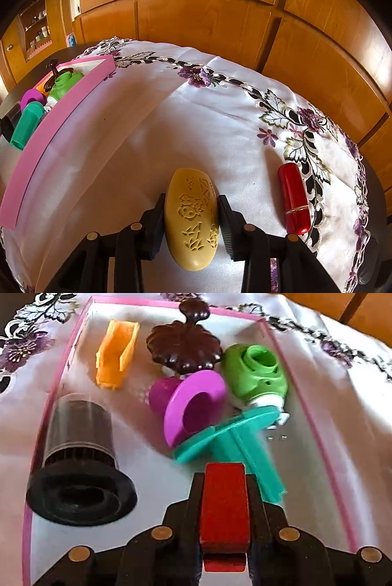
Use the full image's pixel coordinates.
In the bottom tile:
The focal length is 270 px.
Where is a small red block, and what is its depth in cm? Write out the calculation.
Position in the image: (224, 507)
Endpoints: (199, 516), (250, 518)
Span in the image = √((250 − 199)² + (518 − 516)²) = 51 px
Physical span ≈ 1.6 cm
Distance from the camera = focal length × physical span ÷ span in the image = 270 × 1.6 ÷ 51 = 8.5 cm
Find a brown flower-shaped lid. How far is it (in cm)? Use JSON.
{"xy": [183, 341], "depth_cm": 20.4}
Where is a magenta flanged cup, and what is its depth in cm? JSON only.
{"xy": [190, 402], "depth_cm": 17.6}
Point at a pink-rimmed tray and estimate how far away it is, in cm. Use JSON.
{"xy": [301, 462], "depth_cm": 20.3}
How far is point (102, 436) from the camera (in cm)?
13.1
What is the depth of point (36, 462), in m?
0.118
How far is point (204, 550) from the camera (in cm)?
7.7
